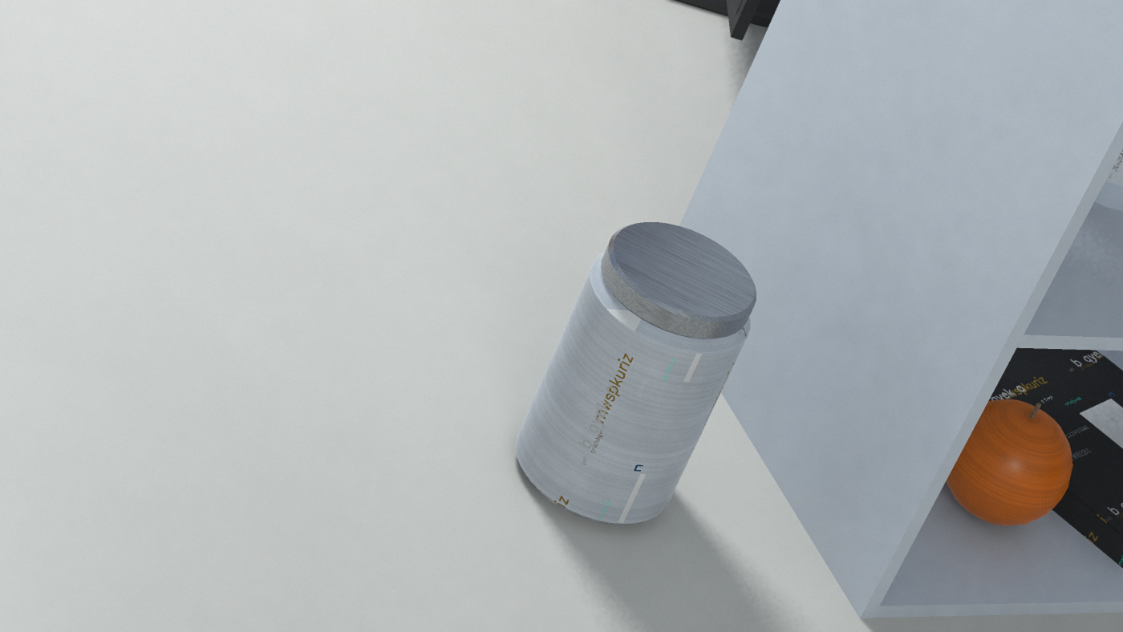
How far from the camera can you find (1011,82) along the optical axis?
1.709m

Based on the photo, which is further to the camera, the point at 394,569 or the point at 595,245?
the point at 595,245

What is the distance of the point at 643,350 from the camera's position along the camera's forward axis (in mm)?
1729

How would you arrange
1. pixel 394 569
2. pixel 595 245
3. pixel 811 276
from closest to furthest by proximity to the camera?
pixel 394 569
pixel 811 276
pixel 595 245

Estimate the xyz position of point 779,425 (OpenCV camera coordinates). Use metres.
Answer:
(0.122, 0.061, 1.885)

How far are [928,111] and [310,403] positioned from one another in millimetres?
361

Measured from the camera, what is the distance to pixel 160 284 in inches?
72.22

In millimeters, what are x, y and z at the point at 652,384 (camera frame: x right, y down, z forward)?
(47, 35, 1740)

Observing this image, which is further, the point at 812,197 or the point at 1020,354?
the point at 1020,354

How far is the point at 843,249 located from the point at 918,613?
0.202 metres

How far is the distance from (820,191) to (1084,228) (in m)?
0.145

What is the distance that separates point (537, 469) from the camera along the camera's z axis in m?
1.793

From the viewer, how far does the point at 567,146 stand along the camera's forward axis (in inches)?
82.53

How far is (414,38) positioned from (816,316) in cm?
40.6

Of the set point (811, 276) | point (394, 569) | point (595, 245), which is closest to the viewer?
point (394, 569)

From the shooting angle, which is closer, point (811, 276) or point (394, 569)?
point (394, 569)

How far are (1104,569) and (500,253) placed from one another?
393 millimetres

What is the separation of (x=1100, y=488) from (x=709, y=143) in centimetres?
36.9

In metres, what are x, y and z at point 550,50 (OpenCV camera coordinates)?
(-0.007, -0.171, 2.184)

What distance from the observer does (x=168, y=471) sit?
5.609 feet

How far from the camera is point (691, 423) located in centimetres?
176.7

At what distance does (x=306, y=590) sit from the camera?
1673 mm

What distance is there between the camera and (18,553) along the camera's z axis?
1.621 meters
